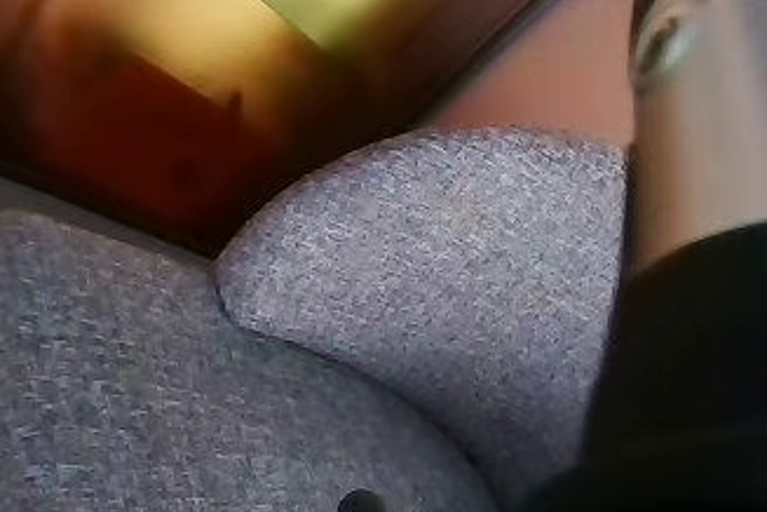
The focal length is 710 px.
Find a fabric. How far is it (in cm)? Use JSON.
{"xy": [446, 264], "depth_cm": 64.2}
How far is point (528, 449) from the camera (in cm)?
78.9
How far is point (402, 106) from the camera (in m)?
1.175
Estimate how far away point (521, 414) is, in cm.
77.5
